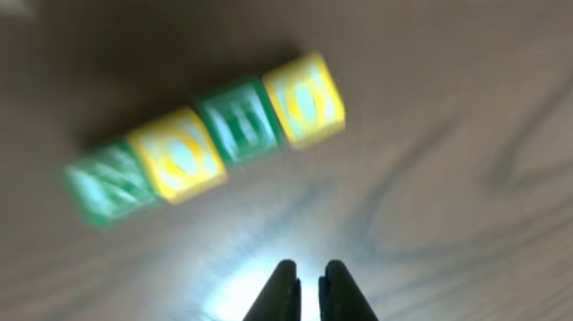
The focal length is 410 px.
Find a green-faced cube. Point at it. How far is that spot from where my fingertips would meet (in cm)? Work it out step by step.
Where the fingertips would meet: pixel (303, 283), depth ≈ 9.5 cm
Green-faced cube: pixel (235, 109), depth ≈ 17.9 cm
Ahead = object depth - fingertip depth = 17.9 - 9.5 = 8.4 cm
Right of the fingertips ≈ -3.0 cm
Down from the fingertips ≈ -4.7 cm
Total distance = sqrt(ahead^2 + right^2 + down^2) = sqrt(8.4^2 + (-3.0)^2 + (-4.7)^2) = 10.1 cm
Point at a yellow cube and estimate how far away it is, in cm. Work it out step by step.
Position in the image: (299, 84)
Edge pixels: (276, 114), (335, 88)
Size in the image = sqrt((335 - 276)^2 + (114 - 88)^2) = 64 px
Actual size ≈ 3.0 cm
Distance = focal length * actual size / size in the image = 410 * 3.0 / 64 = 19.2 cm
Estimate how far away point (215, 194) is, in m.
0.21
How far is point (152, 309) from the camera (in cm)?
20.3
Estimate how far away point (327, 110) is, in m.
0.19
